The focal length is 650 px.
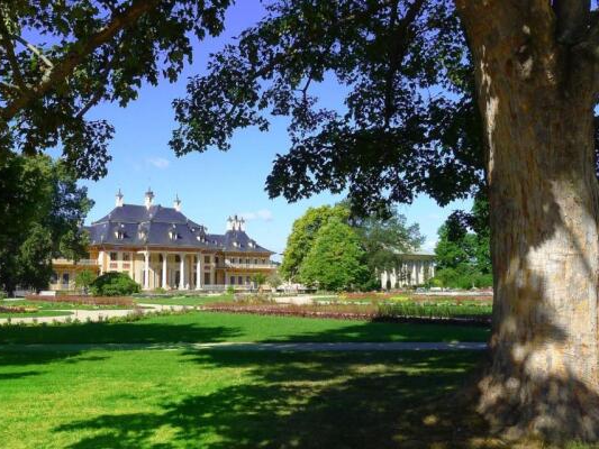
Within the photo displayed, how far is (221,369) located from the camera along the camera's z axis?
458 inches

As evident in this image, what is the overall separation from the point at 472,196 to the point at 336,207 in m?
62.9

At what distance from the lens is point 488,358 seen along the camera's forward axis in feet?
22.8

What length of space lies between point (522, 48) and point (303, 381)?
238 inches

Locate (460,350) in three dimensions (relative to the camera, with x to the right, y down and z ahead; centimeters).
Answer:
(352, 276, 1423)

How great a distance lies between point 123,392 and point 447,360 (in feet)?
20.3

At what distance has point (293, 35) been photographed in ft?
40.7

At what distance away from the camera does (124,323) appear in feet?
80.3

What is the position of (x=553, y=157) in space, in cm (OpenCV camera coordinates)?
(247, -65, 631)

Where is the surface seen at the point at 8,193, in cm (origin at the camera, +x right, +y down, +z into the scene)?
(-721, -77, 1635)

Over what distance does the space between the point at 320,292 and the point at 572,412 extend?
6334cm

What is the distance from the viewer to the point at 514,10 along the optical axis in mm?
6245

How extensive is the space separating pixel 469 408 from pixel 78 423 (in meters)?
4.31

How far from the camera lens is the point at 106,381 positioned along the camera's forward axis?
33.9 feet

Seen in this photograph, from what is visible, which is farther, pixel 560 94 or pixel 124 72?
pixel 124 72

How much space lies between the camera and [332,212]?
7781 centimetres

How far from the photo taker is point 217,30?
10215 mm

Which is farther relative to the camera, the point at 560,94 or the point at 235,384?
the point at 235,384

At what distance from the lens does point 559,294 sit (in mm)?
6221

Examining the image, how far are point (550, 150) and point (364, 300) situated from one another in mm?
35363

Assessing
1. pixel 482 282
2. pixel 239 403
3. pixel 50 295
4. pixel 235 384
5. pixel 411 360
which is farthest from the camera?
pixel 482 282

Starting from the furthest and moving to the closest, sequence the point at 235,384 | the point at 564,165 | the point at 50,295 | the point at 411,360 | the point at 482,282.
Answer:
the point at 482,282
the point at 50,295
the point at 411,360
the point at 235,384
the point at 564,165

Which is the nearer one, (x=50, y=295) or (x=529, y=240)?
(x=529, y=240)
